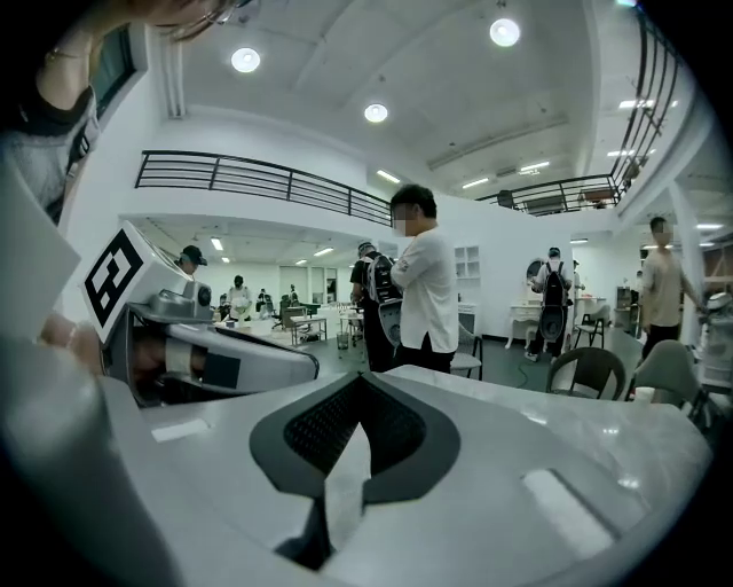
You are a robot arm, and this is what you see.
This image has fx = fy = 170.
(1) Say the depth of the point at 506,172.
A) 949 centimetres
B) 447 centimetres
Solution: B
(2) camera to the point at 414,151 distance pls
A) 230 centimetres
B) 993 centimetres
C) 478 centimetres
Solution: C
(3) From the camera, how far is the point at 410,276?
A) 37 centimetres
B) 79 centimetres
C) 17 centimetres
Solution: B
